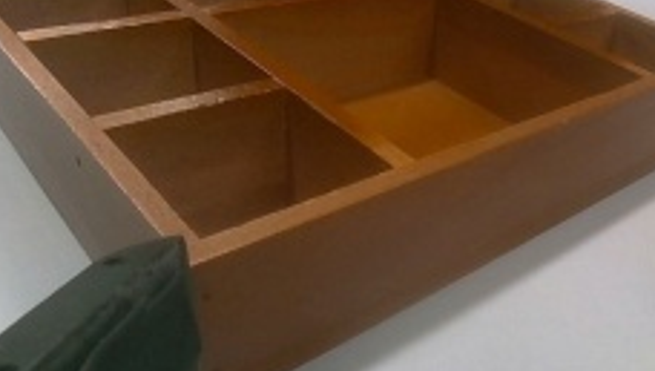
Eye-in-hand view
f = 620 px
distance from the spot at (122,297) to the box @ (354,122) is roughly 0.120 m
From the camera's viewpoint, the farther of the spot at (323,73) and the box @ (354,122) is the spot at (323,73).
Judging by eye, the spot at (205,231) is 0.208 m from the camera.
The z-distance from the camera to the spot at (30,50) is 0.206 m.
From the viewpoint of this photo, the spot at (124,234) is 0.160 m away.
